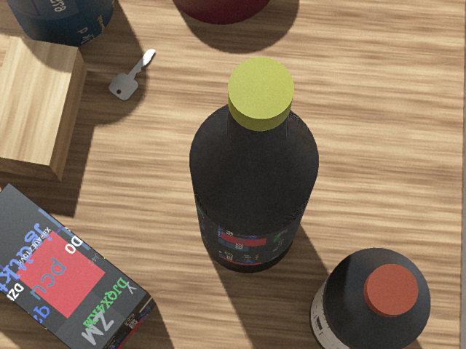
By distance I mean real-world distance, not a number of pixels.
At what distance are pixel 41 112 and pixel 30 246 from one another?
111mm

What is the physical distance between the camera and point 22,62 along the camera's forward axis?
656 mm

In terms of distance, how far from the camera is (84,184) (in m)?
0.678

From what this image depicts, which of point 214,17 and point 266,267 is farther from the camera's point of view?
point 214,17

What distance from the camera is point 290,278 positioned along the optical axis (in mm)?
658

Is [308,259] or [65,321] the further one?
[308,259]

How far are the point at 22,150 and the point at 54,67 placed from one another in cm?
7.1

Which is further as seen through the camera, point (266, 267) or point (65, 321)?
point (266, 267)

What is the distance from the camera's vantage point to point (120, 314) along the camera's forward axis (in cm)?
58.2

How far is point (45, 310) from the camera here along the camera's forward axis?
1.913 ft

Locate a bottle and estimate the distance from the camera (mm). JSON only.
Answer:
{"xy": [370, 302], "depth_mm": 490}

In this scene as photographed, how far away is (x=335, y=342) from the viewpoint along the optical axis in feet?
1.872

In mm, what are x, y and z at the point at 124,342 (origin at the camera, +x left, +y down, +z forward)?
(82, 128, 640)

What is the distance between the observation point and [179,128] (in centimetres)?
69.1

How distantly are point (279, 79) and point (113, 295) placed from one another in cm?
26.3

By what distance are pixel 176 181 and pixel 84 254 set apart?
0.116m

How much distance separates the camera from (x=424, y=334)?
647 mm

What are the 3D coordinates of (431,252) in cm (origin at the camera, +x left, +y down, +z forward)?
(-15.7, 6.2, 66.4)
